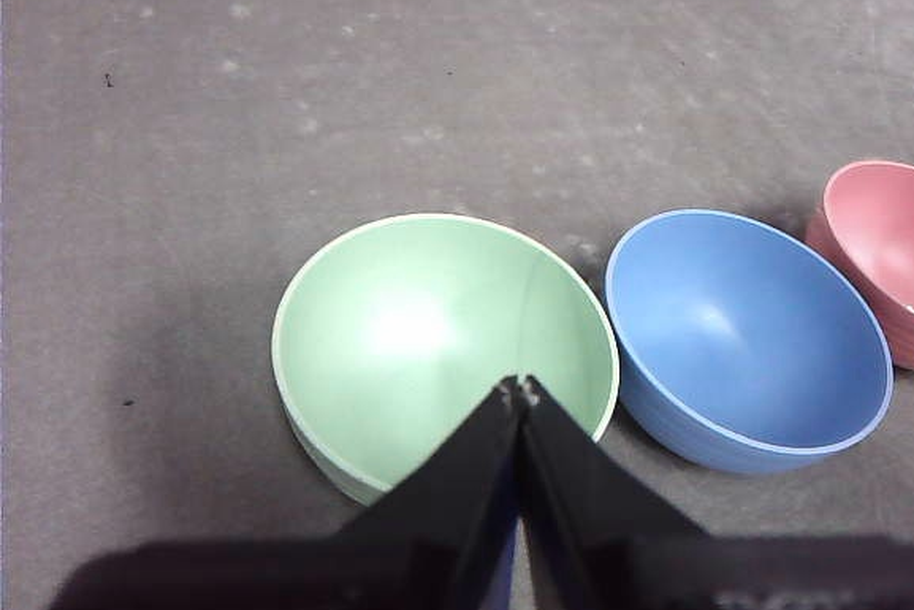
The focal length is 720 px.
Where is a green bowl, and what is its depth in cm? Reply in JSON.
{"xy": [426, 333], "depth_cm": 38.4}
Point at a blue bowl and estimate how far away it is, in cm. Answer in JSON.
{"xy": [745, 336], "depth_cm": 42.7}
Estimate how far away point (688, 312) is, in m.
0.435
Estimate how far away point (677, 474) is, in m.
0.378
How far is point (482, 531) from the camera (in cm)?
8.8
